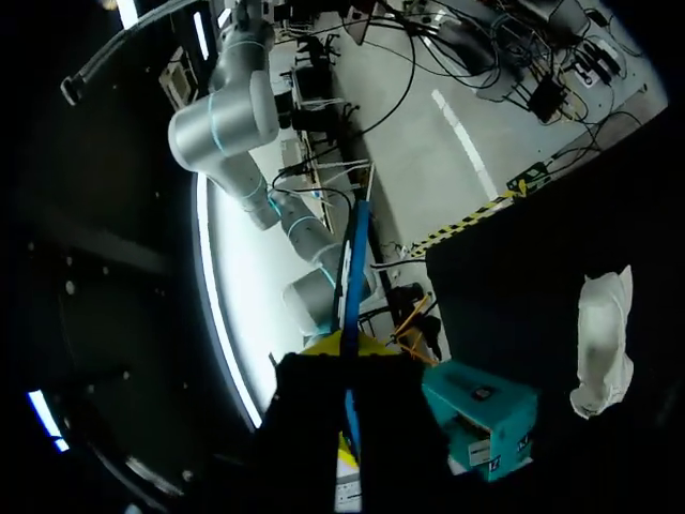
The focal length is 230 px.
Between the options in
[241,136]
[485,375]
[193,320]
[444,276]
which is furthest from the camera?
[193,320]

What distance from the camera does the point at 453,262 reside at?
1.899ft

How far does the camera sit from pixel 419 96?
1.479 metres

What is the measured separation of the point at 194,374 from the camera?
2.263 m

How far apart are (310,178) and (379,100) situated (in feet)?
4.982

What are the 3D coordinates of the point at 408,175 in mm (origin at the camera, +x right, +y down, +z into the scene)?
(597, -755, 2062)

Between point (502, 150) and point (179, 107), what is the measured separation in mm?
4276

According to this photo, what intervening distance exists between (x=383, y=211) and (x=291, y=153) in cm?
177.8

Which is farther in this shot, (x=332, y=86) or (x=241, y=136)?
(x=332, y=86)

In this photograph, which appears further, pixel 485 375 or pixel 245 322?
pixel 245 322

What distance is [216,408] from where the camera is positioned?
7.243ft

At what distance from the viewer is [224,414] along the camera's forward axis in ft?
7.248

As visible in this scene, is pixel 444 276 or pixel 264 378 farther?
pixel 264 378

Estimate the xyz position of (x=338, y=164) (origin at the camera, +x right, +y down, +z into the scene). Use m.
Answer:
(-0.115, -1.201, 2.921)

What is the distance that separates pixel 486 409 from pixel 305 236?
1.822 feet

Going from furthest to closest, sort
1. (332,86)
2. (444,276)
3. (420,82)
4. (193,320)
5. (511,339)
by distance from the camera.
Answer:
(332,86) > (193,320) > (420,82) > (444,276) > (511,339)

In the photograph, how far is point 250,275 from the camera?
2.951 meters

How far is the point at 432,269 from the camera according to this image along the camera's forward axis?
69.5 centimetres

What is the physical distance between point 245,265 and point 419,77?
3.043 metres

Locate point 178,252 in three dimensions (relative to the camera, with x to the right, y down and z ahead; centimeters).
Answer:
(-244.0, -0.3, 259.2)

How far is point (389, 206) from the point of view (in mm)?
2688

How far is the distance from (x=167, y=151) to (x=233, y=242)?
7.332 ft

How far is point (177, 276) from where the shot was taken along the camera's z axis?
251.6cm
